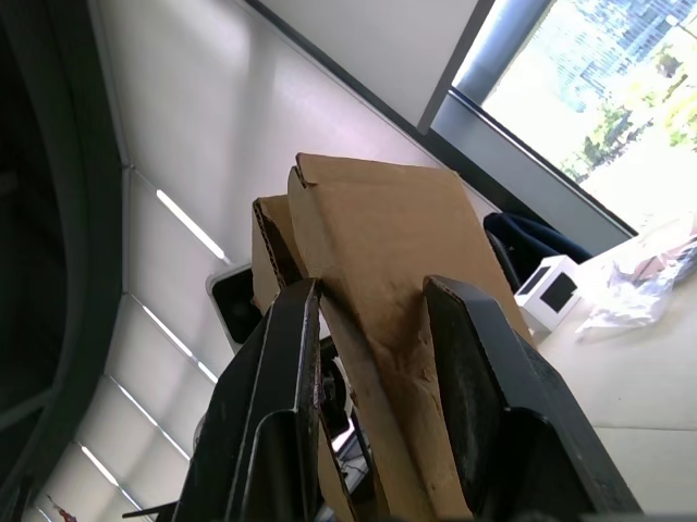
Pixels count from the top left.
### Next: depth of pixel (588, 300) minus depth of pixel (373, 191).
49.6 centimeters

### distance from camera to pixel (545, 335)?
65.5 centimeters

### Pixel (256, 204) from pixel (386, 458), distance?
8.4 centimeters

